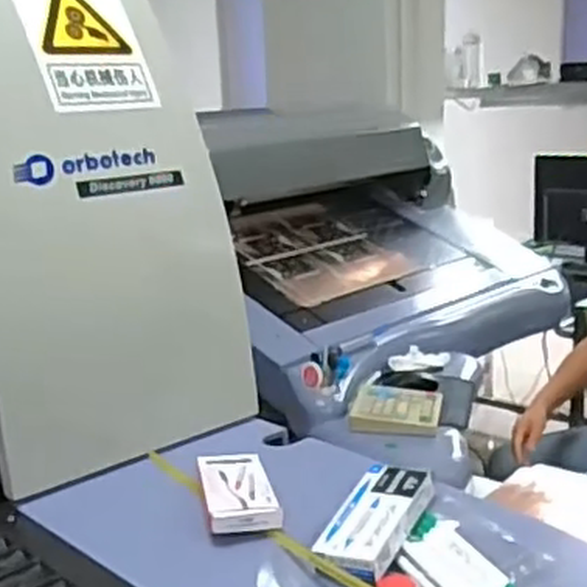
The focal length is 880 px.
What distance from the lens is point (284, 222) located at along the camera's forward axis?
2.310m

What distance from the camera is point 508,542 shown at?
818 millimetres

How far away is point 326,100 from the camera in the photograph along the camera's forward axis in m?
2.891

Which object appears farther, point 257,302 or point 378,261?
point 378,261

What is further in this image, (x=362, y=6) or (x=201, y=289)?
(x=362, y=6)

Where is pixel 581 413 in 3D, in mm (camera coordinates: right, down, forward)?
(736, 308, 2226)

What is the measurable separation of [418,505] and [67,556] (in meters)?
0.352

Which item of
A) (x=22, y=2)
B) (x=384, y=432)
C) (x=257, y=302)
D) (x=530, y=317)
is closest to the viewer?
(x=22, y=2)

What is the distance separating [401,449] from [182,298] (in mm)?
574

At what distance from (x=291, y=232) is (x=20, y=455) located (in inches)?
53.31

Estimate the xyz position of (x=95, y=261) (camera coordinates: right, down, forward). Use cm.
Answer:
(-23.5, -3.7, 105.8)

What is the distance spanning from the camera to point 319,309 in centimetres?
197.2

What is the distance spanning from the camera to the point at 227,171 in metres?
2.520

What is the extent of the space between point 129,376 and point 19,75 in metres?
0.370

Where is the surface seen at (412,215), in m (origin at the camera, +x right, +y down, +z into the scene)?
(0.349, -0.228, 2.618)

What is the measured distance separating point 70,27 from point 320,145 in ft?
4.894

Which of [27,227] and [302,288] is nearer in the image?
[27,227]

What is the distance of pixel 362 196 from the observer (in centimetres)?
260.7

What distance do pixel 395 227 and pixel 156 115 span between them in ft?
4.367

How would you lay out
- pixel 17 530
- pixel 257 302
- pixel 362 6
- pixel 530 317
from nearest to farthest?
pixel 17 530
pixel 257 302
pixel 530 317
pixel 362 6

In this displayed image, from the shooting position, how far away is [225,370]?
3.761 ft

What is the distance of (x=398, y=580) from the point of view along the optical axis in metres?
0.792

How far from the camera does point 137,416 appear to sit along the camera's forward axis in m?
1.079
